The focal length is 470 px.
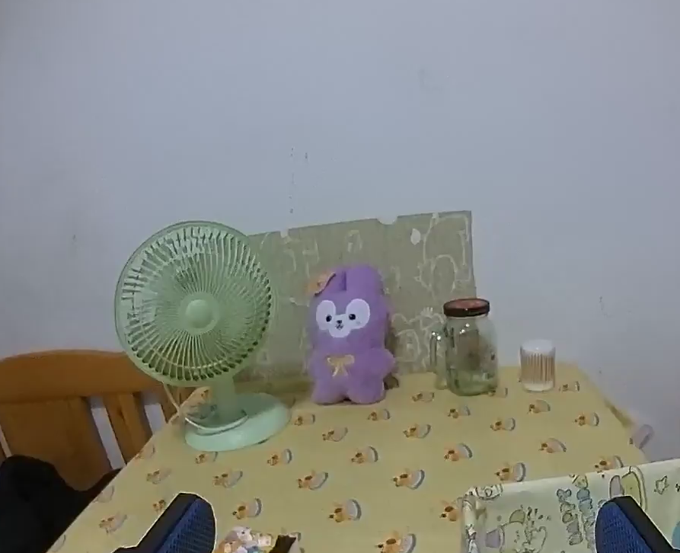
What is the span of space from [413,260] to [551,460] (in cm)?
41.9

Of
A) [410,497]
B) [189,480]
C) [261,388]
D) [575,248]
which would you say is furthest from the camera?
[261,388]

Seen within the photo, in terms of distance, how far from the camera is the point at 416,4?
0.721 metres

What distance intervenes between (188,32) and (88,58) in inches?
9.78

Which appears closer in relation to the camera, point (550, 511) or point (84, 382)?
point (550, 511)

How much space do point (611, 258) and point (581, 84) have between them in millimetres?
315

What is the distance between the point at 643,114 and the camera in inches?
26.60

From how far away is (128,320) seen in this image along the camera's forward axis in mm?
556

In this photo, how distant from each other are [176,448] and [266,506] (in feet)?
0.808

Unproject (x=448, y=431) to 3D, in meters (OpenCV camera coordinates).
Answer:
(0.145, 0.206, 0.592)

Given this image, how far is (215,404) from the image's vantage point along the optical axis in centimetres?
71.8

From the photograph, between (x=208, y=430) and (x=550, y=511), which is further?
(x=208, y=430)

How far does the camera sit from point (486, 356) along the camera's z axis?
68.5 cm

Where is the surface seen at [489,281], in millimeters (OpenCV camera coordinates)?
(253, 4, 777)

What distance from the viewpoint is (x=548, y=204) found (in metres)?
0.737

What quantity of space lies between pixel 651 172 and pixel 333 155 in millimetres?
558

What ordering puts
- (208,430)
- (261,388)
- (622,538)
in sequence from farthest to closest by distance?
(261,388) → (208,430) → (622,538)

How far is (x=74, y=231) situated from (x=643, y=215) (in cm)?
111.1

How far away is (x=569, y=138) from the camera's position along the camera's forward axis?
2.338ft

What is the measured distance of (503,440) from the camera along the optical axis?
541 mm

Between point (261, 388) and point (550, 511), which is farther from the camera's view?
point (261, 388)

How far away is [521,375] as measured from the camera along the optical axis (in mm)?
691

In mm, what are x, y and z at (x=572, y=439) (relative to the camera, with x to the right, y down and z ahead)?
(288, 196, 508)
